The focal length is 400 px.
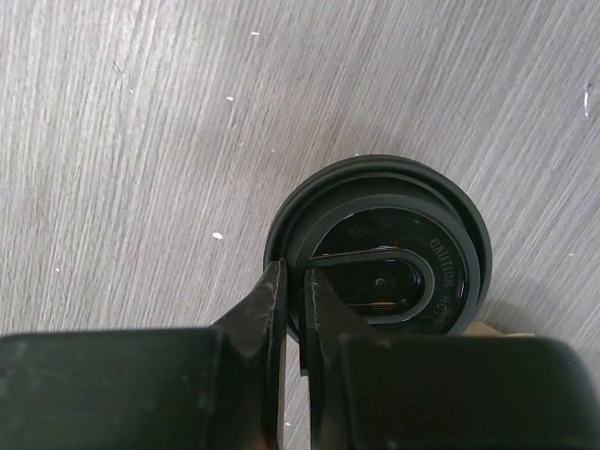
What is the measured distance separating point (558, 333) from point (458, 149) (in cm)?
19.2

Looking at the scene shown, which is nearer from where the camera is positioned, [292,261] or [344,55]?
[292,261]

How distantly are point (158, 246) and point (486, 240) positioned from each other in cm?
18.1

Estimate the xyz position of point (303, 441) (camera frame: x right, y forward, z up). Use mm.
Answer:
(3, 327, -179)

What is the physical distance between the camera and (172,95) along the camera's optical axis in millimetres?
208

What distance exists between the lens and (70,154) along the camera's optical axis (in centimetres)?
21.3

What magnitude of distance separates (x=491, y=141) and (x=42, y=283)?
288 mm

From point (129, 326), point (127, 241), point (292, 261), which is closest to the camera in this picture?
point (292, 261)

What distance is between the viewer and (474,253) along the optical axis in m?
0.140

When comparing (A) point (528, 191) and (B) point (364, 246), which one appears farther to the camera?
(A) point (528, 191)

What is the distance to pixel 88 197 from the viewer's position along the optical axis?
0.223m

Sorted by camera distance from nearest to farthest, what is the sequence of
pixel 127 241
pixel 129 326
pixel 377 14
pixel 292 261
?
1. pixel 292 261
2. pixel 377 14
3. pixel 127 241
4. pixel 129 326

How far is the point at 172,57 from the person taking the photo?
201 millimetres

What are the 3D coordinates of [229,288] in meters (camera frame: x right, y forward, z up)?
(-0.045, 0.259, -0.042)

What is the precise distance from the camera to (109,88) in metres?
0.203

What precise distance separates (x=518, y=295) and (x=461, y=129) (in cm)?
14.2

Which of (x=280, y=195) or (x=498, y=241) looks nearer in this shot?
(x=280, y=195)

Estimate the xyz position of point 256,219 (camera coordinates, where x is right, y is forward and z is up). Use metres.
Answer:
(-0.026, 0.242, 0.003)

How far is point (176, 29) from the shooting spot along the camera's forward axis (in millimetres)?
196

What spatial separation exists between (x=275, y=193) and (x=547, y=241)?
0.197 metres

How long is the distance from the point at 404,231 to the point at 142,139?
0.151m

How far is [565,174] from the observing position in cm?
25.9

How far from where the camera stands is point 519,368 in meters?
0.032
